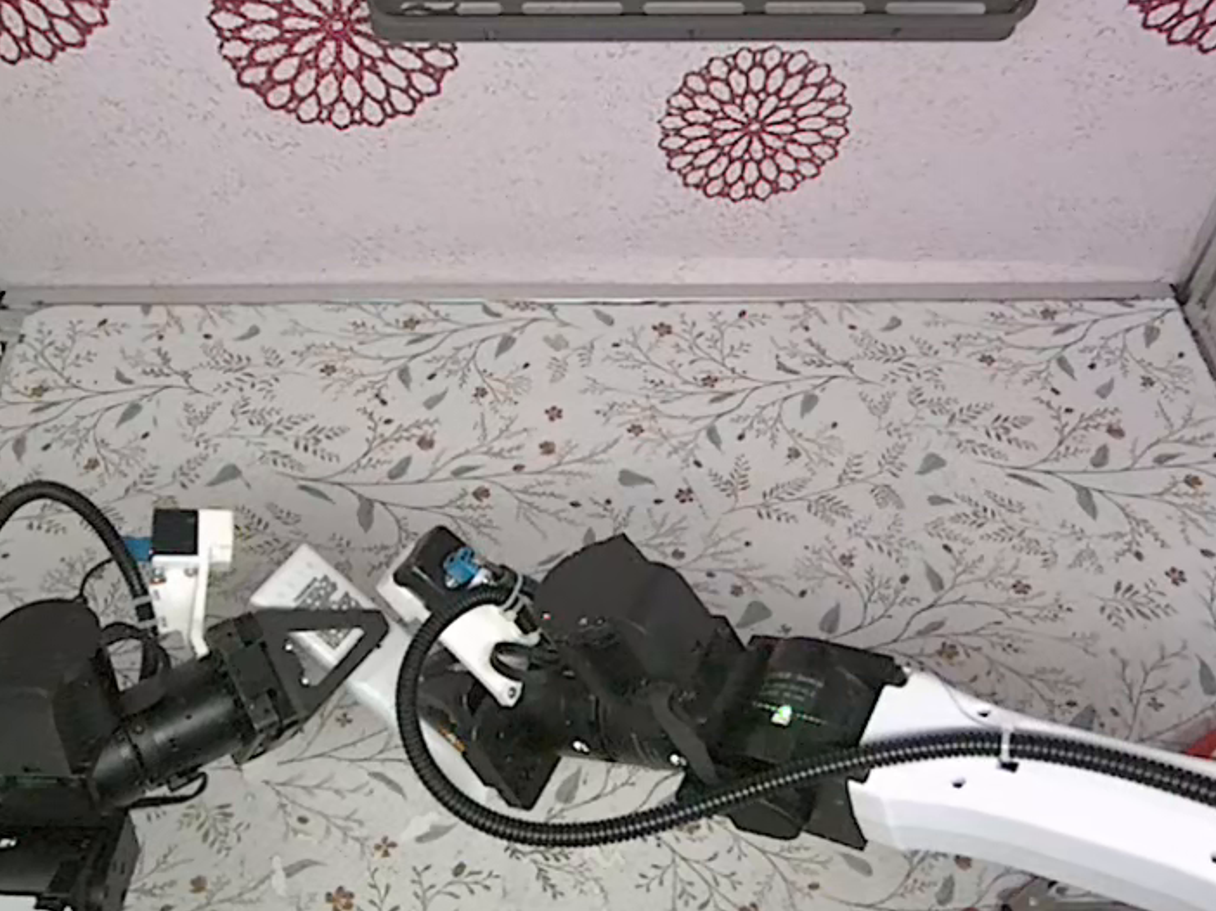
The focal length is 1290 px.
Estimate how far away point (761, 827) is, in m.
0.56
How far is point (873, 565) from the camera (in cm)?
103.8
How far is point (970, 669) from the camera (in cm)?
98.4
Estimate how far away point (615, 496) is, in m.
1.10
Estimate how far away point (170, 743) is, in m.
0.68
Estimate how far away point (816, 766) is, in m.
0.54
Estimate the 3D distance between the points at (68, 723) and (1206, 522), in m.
0.91
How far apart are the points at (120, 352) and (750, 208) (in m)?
0.61
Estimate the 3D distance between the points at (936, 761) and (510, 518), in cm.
58.6
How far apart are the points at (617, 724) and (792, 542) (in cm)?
49.0
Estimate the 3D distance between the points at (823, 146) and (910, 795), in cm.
77.2
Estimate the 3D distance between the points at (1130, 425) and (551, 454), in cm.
51.3
